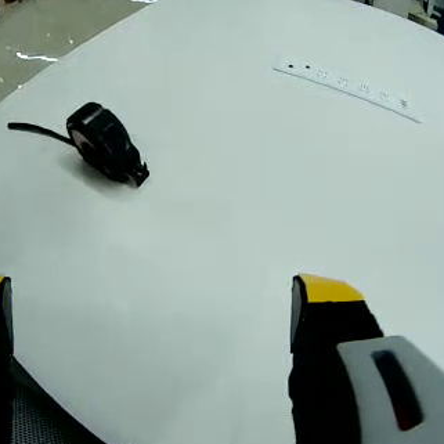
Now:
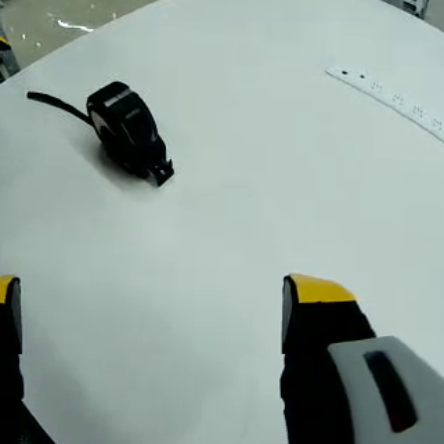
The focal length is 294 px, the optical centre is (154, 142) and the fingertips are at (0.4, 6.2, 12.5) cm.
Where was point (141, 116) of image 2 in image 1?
[115, 129]
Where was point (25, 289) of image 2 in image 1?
[16, 290]
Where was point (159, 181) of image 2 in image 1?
[138, 182]
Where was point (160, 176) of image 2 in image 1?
[138, 178]
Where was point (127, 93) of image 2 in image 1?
[101, 111]
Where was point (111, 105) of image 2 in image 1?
[88, 123]
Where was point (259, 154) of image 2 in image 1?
[222, 150]
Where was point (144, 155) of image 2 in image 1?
[122, 162]
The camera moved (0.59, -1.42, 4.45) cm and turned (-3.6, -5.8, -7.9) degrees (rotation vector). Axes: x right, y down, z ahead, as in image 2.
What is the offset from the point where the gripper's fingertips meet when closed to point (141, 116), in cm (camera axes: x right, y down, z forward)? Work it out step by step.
Match in image 1: (115, 129)
Lens distortion: small
Corrected for the turn = (115, 129) rotated by (3.6, 5.8, 7.9) degrees = (148, 107)
Shift in y = 107 - 116 = -9 px, too small to triangulate
Depth by eye ≈ 28.1 cm
Right of the camera = (x - centre x) × depth / focal length = (141 - 154) × 28.1 / 294 = -1.2 cm
Down from the camera = (y - centre y) × depth / focal length = (116 - 142) × 28.1 / 294 = -2.5 cm
Offset = (right, down, depth) - fingertips = (-1.2, -2.5, 28.1) - (0.4, 6.2, 12.5) = (-1.6, -8.7, 15.6) cm
Is that point where the fingertips would close? no
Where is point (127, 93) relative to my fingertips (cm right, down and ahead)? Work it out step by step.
Match in image 1: (101, 111)
Lens distortion: too large to triangulate
Depth by eye ≈ 28.6 cm
Right of the camera = (x - centre x) × depth / focal length = (127 - 154) × 28.6 / 294 = -2.6 cm
Down from the camera = (y - centre y) × depth / focal length = (93 - 142) × 28.6 / 294 = -4.8 cm
Offset = (right, down, depth) - fingertips = (-2.6, -4.8, 28.6) - (0.4, 6.2, 12.5) = (-3.0, -11.0, 16.1) cm
Is that point where the fingertips would close? no
